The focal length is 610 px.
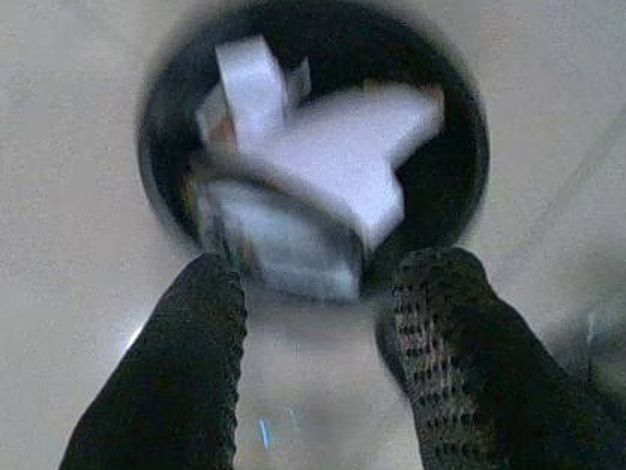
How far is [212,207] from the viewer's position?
49.2cm

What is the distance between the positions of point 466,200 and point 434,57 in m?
0.107

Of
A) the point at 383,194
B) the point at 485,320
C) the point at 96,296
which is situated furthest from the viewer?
the point at 96,296

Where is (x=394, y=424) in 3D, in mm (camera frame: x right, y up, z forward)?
(79, -186, 610)

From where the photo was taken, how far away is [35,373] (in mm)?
580

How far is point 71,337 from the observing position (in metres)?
0.590

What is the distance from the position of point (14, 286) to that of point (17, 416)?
0.127 m

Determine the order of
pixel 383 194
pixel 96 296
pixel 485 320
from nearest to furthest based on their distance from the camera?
pixel 485 320 → pixel 383 194 → pixel 96 296

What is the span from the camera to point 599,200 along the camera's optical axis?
0.696 metres

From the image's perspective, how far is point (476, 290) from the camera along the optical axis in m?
0.086

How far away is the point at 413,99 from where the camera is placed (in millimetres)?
463

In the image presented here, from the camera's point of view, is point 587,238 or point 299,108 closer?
point 299,108

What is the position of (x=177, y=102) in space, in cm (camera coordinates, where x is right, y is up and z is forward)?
(-10.2, 10.0, 45.6)

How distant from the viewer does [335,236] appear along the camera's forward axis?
508 millimetres

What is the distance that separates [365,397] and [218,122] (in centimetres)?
30.5

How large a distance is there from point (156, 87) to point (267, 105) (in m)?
0.108

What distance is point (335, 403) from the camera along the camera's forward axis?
1.987 ft

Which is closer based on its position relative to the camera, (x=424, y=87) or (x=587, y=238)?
(x=424, y=87)

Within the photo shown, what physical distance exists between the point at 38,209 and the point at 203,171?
0.771 ft

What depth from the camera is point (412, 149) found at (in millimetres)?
506

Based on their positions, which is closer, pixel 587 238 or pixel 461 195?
pixel 461 195

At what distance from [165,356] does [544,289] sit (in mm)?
651

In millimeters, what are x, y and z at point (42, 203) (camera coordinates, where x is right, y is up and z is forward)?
(-278, 32, 612)
